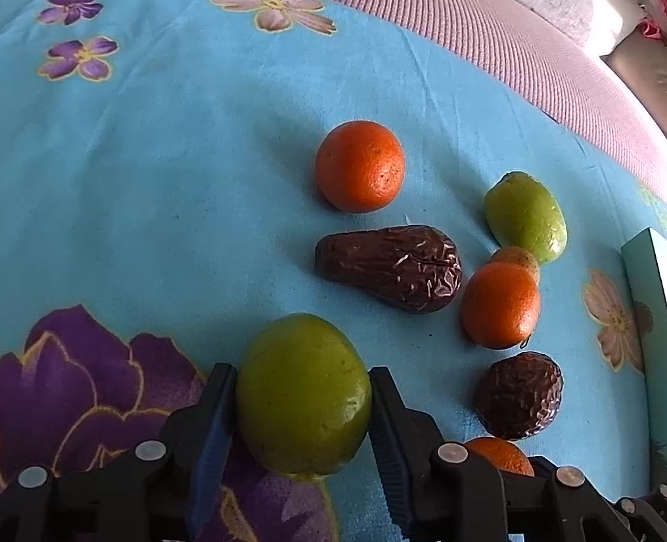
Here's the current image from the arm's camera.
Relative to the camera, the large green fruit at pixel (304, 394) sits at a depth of 9.7 cm.
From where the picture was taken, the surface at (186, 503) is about 6.6 cm away.
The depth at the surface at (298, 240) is 15.4 cm.
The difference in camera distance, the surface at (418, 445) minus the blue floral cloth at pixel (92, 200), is -4.1 cm.
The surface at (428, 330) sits 15.8 cm from the camera.
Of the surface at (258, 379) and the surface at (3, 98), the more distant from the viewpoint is the surface at (3, 98).
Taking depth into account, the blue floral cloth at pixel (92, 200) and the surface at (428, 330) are 13.8 cm apart.
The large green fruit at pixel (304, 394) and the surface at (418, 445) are 3.1 cm apart.
